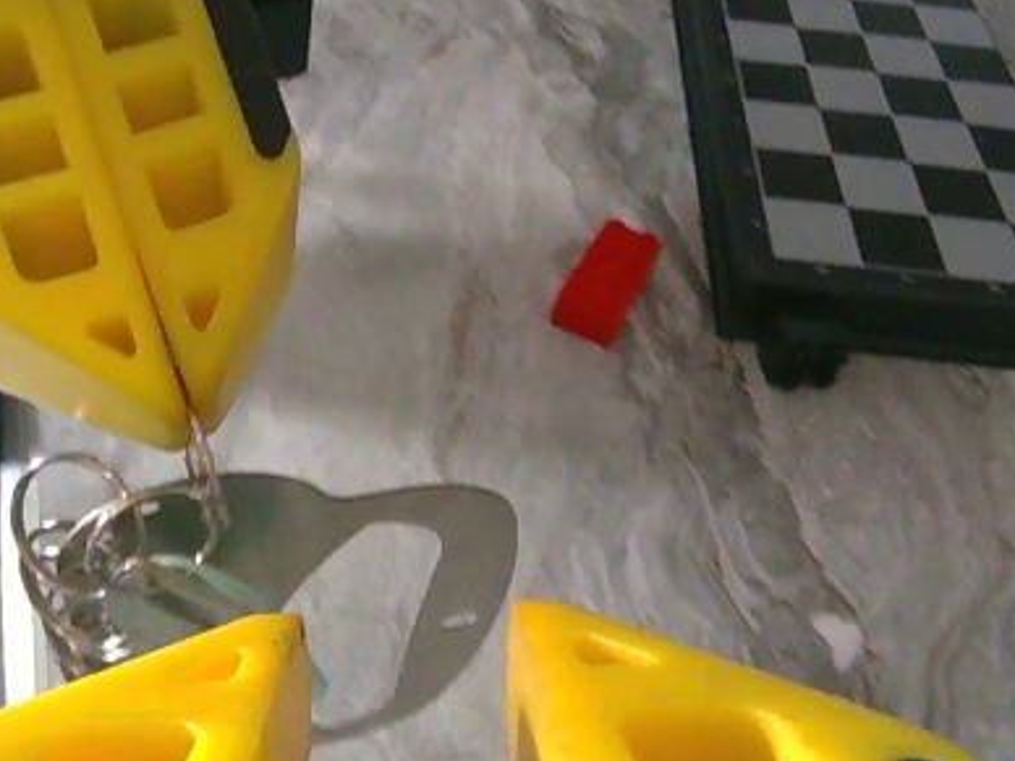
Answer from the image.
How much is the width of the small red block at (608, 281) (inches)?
1.2 in
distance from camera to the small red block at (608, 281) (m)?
0.485 m
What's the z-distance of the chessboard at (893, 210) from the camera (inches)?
19.6 in
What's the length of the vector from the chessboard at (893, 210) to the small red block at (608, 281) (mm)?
148 mm
